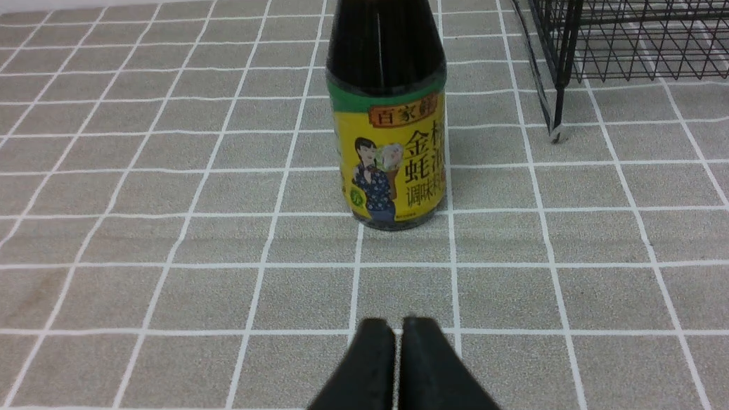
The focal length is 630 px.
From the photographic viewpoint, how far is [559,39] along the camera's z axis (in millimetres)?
361

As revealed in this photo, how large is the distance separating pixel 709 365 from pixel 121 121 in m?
0.359

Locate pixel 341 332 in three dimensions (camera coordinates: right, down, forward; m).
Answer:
(-0.010, 0.056, 0.281)

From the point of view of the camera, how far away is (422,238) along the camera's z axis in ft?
1.050

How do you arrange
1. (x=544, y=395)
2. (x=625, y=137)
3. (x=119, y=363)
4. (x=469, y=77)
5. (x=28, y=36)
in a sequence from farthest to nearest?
(x=28, y=36) > (x=469, y=77) > (x=625, y=137) > (x=119, y=363) > (x=544, y=395)

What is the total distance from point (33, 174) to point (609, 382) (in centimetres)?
33.2

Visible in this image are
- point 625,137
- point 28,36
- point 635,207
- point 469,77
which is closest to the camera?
point 635,207

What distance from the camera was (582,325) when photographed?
27.4 cm

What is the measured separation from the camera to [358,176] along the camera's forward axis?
0.305 meters

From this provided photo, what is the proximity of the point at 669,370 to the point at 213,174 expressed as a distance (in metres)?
0.255

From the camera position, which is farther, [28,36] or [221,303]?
[28,36]

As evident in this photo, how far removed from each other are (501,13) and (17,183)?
0.359 meters

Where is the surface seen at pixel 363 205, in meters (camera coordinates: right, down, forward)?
(0.000, 0.000, 0.315)

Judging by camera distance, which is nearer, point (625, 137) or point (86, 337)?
point (86, 337)

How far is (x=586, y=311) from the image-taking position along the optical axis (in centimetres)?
28.0

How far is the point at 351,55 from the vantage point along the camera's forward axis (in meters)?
0.266

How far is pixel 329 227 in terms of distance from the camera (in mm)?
331

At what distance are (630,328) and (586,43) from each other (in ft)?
0.814

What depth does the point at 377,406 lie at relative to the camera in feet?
0.275

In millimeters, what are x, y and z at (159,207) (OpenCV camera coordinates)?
(-112, 2, 352)

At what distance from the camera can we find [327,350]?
0.899ft

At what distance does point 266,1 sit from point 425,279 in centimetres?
33.5
